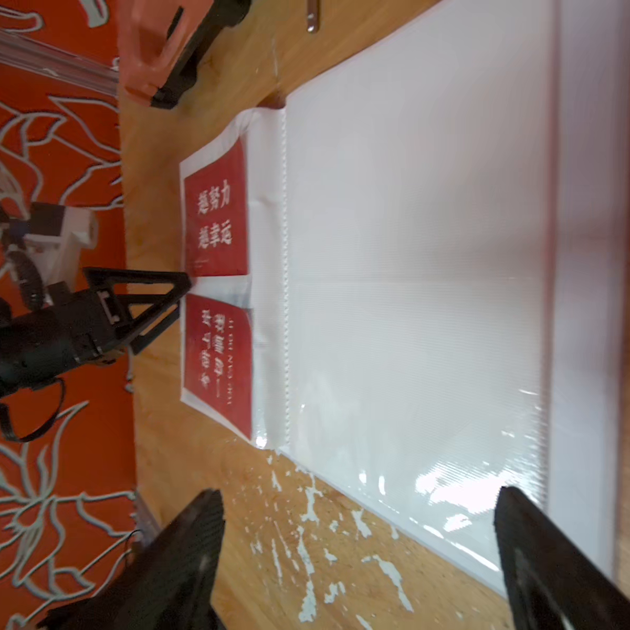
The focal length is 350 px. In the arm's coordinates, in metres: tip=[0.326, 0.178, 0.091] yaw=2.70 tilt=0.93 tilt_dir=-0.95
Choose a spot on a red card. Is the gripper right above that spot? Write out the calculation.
Red card: pixel (215, 200)
Where the gripper would land: (507, 434)
Offset right in the picture ≈ -0.295 m
Offset up in the picture ≈ 0.134 m
Picture right, in the arm's axes = (cos(yaw), sin(yaw)) = (cos(2.70), sin(2.70)) = (-0.904, 0.427)
Picture up, in the arm's axes = (-sin(yaw), cos(yaw)) = (-0.427, -0.904)
Move = offset right × picture right + offset up × picture up = -0.295 × (-0.904, 0.427) + 0.134 × (-0.427, -0.904) = (0.209, -0.247) m
Goal = tip + move = (0.326, 0.178) + (0.209, -0.247) = (0.535, -0.069) m
Distance to move = √(0.209² + (-0.247)²) = 0.324 m
Lined up (within 0.02 m)? 0.324 ≥ 0.02, so no
